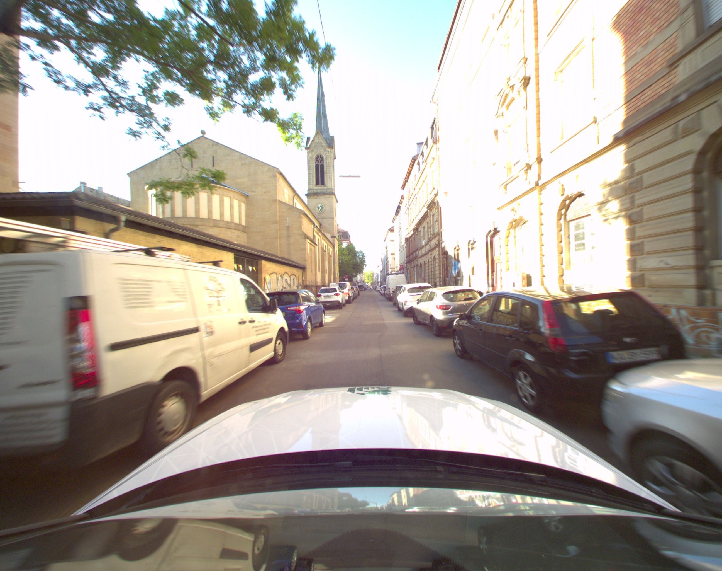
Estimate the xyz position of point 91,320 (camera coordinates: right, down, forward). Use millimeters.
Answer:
(-2065, 271, 2035)

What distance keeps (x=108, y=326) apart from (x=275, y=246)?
2551 cm

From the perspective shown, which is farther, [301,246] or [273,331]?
[301,246]

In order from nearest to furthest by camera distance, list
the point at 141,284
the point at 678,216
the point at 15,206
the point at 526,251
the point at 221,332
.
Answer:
the point at 141,284, the point at 221,332, the point at 678,216, the point at 15,206, the point at 526,251

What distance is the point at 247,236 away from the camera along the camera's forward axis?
86.8ft

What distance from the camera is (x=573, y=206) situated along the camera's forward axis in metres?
7.92

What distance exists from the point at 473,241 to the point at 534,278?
21.6 feet

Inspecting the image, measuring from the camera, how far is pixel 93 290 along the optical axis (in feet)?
6.92

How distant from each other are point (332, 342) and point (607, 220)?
7425 mm

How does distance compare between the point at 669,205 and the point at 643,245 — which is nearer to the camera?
the point at 669,205

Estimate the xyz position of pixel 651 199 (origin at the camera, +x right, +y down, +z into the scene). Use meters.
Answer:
(5.80, -1.70, 5.50)

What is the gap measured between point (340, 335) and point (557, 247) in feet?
23.5

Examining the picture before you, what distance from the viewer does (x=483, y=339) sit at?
4351 mm

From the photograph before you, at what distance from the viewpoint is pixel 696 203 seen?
15.9 feet

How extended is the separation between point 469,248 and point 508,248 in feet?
15.4

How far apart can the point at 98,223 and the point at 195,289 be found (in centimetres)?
571

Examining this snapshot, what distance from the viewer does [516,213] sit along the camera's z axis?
33.6ft

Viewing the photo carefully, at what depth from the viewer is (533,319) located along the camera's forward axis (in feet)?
10.8

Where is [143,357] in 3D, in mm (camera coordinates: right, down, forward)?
(-1943, 629, 2355)

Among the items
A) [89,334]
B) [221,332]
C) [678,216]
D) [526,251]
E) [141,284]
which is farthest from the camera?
[526,251]

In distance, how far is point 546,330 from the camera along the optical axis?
309cm

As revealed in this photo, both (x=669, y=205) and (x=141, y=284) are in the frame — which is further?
(x=669, y=205)

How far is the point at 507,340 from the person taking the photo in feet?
12.1
